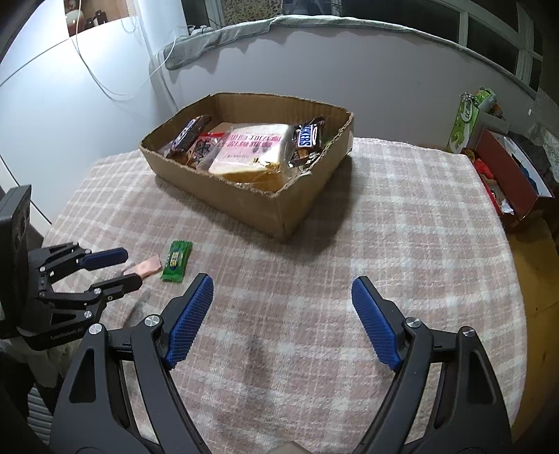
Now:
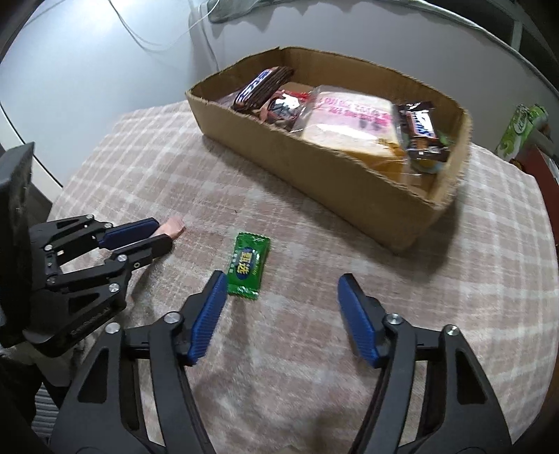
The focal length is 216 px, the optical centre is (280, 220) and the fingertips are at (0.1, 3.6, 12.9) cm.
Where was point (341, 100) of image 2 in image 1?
[241, 135]
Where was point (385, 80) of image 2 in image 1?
[287, 107]
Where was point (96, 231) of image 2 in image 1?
[79, 256]
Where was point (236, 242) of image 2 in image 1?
[171, 247]
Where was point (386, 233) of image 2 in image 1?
[266, 227]
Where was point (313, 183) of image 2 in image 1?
[215, 199]
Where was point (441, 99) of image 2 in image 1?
[333, 110]
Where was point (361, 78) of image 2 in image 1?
[270, 110]
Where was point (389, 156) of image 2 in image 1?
[264, 169]
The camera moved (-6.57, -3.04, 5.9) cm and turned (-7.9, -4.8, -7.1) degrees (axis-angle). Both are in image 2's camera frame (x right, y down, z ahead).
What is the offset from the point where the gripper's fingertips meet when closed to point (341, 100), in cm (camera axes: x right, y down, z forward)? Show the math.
Same point in image 1: (241, 135)
Lens distortion: too large to triangulate
Depth by eye ≈ 16.7 cm
Right of the camera ≈ 5.5 cm
Down from the camera ≈ -10.8 cm
From the fingertips = (right, down, depth) − fingertips = (5.5, -10.8, 16.7) − (0.1, 3.6, 12.9) = (5.4, -14.4, 3.8) cm
Is that point where the fingertips would close? no
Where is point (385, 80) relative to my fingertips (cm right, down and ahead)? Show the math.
Same point in image 1: (287, 107)
Lens distortion: too large to triangulate
Depth by eye ≈ 18.5 cm
Right of the camera ≈ 11.9 cm
Down from the camera ≈ -15.9 cm
From the fingertips = (right, down, depth) − fingertips = (11.9, -15.9, 18.5) − (0.1, 3.6, 12.9) = (11.8, -19.5, 5.6) cm
Is that point where the fingertips would close? no
